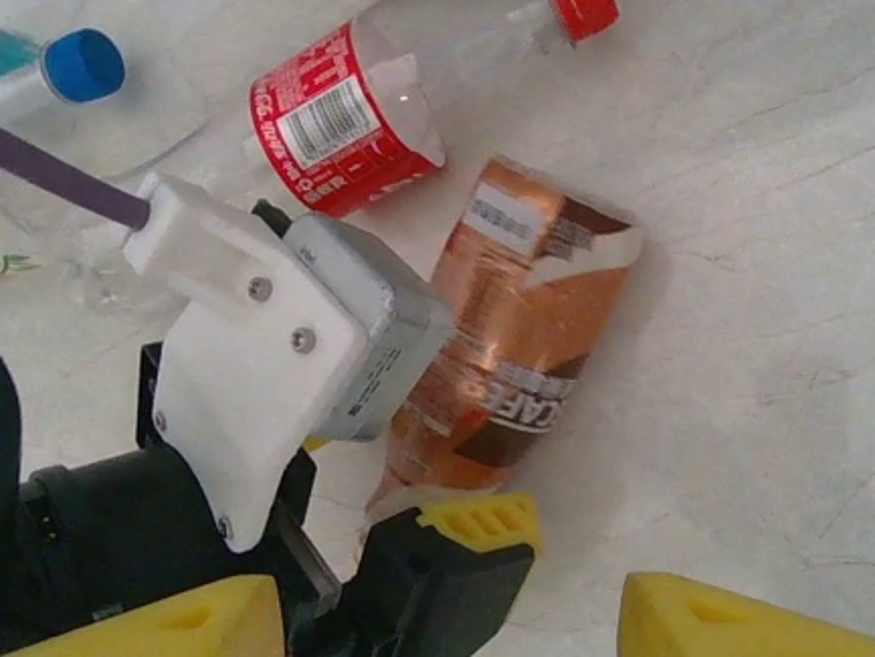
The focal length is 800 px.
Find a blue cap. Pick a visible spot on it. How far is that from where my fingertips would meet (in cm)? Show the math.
Where the fingertips would meet: at (447, 615), depth ≈ 9.3 cm
Blue cap: at (83, 65), depth ≈ 35.7 cm
Forward = object depth - fingertip depth = 35.7 - 9.3 = 26.4 cm
Right of the fingertips ≈ -16.0 cm
Down from the fingertips ≈ -14.8 cm
Straight-line distance = √(forward² + right² + down²) = √(26.4² + (-16.0)² + (-14.8)²) = 34.2 cm
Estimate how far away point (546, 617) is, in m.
0.287
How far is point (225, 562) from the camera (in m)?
0.177
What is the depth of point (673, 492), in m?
0.273
